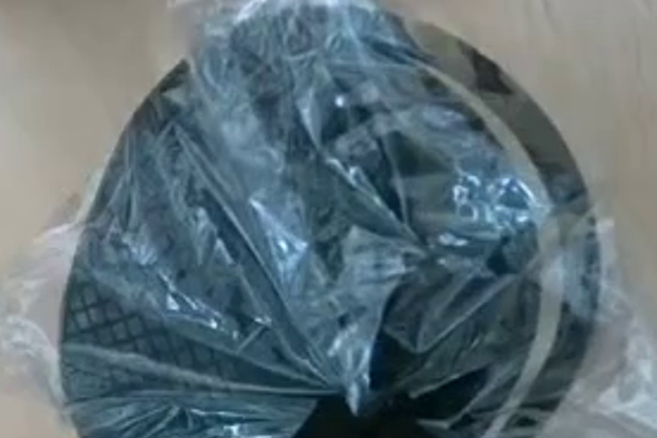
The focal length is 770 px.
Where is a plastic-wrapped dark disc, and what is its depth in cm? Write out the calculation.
Location: (343, 213)
Opposite edges: (63, 318), (589, 196)
Apparent size = √((589 − 63)² + (318 − 196)²) = 540 px
Real size ≈ 8.3 cm
Distance = focal length × real size / apparent size = 770 × 8.3 / 540 = 11.8 cm
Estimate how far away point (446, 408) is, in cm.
10.9
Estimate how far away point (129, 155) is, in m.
0.120
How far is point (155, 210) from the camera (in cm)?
11.9
